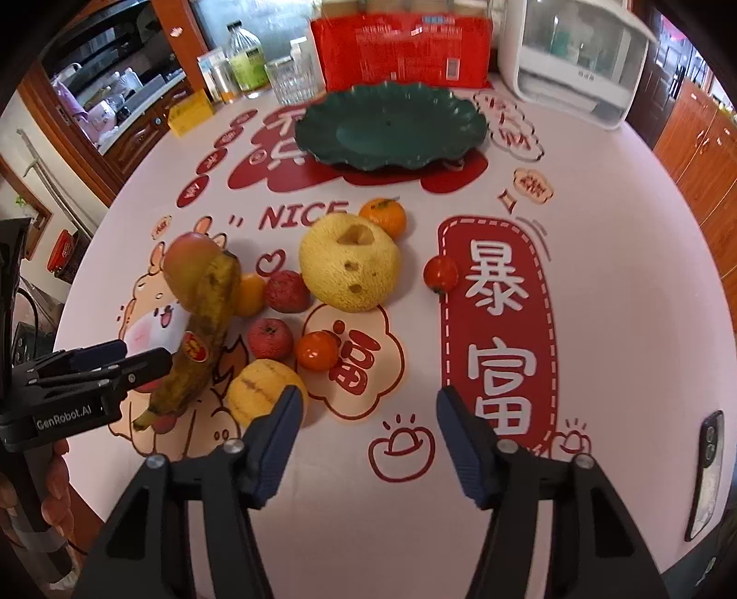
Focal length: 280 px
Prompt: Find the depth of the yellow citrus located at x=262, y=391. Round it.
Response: Roughly 15 cm

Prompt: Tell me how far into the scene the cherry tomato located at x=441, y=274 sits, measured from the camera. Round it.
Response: Roughly 20 cm

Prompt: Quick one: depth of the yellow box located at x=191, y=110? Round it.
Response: Roughly 38 cm

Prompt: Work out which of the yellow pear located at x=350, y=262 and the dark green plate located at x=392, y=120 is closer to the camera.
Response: The yellow pear

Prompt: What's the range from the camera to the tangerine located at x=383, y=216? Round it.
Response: Roughly 21 cm

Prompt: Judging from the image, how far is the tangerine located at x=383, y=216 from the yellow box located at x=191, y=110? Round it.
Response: Roughly 56 cm

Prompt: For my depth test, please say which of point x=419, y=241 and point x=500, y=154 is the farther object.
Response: Point x=500, y=154

